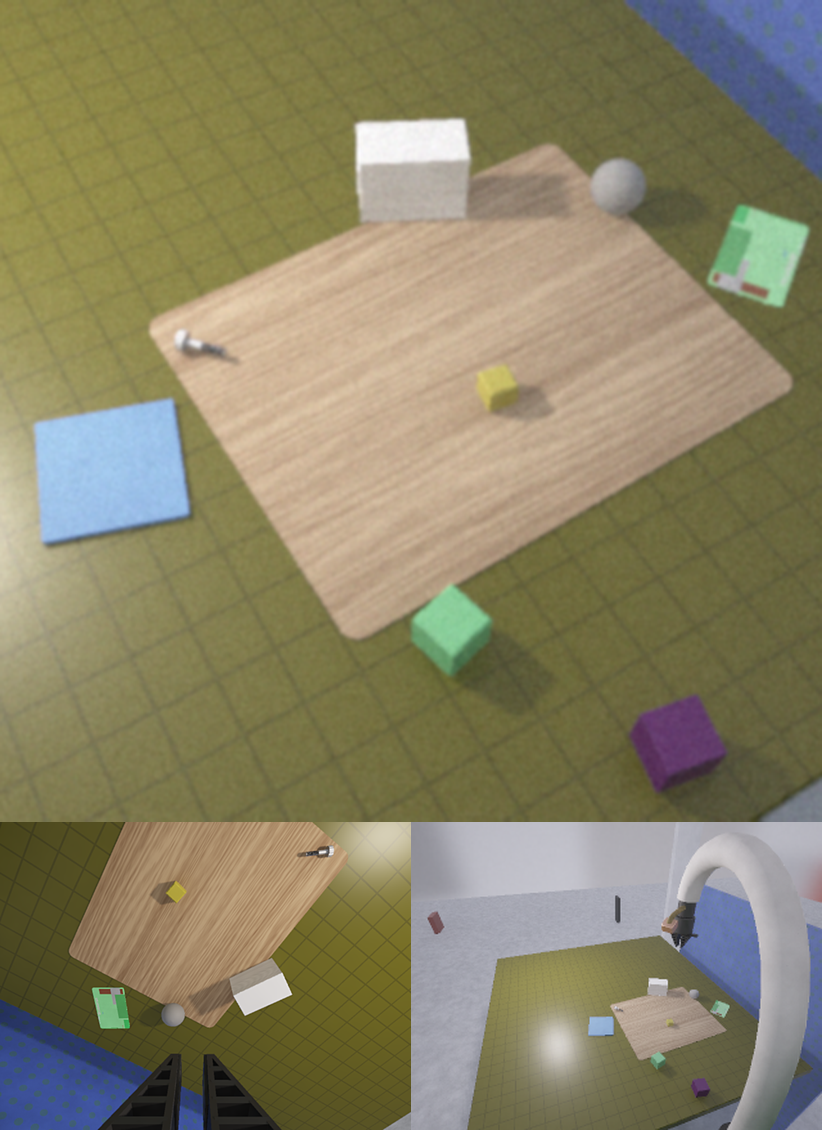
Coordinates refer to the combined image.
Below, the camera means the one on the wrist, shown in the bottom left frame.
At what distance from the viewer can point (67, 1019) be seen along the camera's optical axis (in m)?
0.456

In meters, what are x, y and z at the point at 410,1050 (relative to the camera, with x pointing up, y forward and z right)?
(-0.150, 0.502, 0.412)

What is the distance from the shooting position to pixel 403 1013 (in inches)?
18.19

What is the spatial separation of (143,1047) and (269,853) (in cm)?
39.8

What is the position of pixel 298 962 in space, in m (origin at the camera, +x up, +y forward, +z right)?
(0.023, 0.414, 0.154)

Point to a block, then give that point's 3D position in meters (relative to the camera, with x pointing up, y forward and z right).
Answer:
(176,892), at (0.114, 0.342, -0.040)

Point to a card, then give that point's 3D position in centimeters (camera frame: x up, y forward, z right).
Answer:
[111,1007], at (-5.7, 44.6, -16.8)

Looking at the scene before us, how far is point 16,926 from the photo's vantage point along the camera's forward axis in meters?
0.381

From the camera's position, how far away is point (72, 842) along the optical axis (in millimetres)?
333

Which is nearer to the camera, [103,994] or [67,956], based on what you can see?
[67,956]

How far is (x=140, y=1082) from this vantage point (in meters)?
0.700

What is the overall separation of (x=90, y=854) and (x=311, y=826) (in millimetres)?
296

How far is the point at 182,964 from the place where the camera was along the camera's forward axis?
0.410 meters

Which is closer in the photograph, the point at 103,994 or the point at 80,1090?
the point at 103,994

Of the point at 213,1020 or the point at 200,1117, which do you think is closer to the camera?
the point at 213,1020

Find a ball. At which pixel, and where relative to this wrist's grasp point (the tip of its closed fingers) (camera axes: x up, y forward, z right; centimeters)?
(173, 1014), offset (-2.1, 29.3, -4.7)

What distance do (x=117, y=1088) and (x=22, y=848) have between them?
1.821ft

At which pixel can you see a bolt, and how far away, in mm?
(325, 851), 332 mm

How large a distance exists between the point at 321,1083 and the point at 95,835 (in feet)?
2.007

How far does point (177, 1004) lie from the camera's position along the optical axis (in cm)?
42.8

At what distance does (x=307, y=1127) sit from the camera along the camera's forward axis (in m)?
0.603
